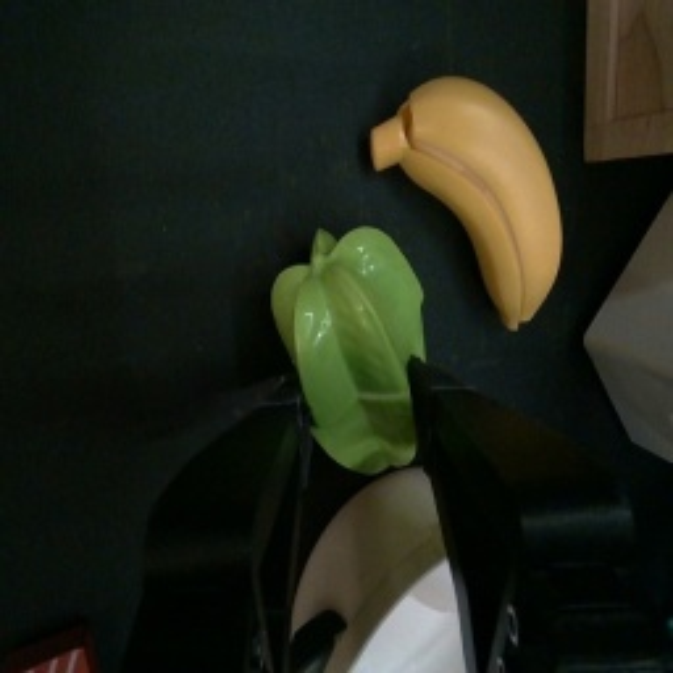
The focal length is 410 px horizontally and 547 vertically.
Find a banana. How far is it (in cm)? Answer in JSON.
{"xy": [456, 138], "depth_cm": 14.4}
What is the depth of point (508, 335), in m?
0.197
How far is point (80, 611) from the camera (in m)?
0.140
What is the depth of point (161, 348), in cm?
13.8
